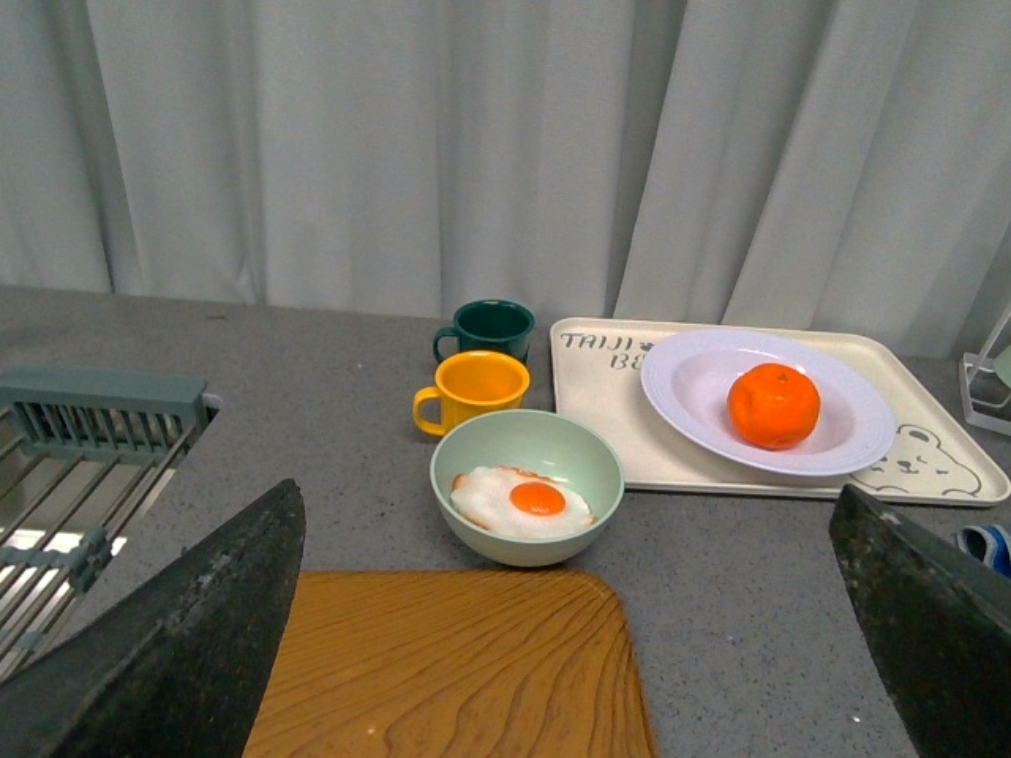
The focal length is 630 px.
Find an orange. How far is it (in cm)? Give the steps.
Pixel: (774, 406)
Edge pixels: (759, 448), (787, 365)
Size in pixels = sqrt((787 - 759)**2 + (448 - 365)**2) = 88 px
Real size ~ 7.7 cm
Distance = focal length * real size / size in pixels = 630 * 7.7 / 88 = 55.1 cm
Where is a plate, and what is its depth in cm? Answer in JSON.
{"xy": [838, 444], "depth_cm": 56.1}
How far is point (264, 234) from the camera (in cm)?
68.8
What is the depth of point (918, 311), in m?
0.687
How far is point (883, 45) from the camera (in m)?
0.541
